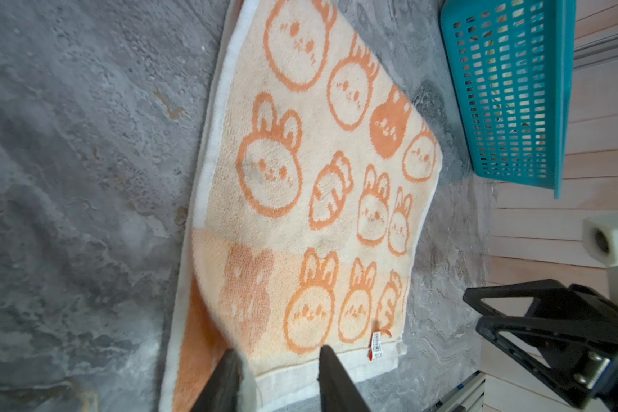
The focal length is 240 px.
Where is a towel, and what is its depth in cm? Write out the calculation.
Pixel: (319, 167)
Edge pixels: (276, 408), (345, 20)
Span in the image = sqrt((345 - 276)**2 + (408 - 20)**2) = 394 px
Physical span ~ 25.5 cm
Distance = focal length * physical span / span in the image = 240 * 25.5 / 394 = 15.5 cm
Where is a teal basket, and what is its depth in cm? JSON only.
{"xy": [506, 41], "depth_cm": 27.3}
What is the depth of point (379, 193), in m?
0.22
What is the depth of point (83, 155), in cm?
9.4
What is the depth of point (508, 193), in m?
0.63
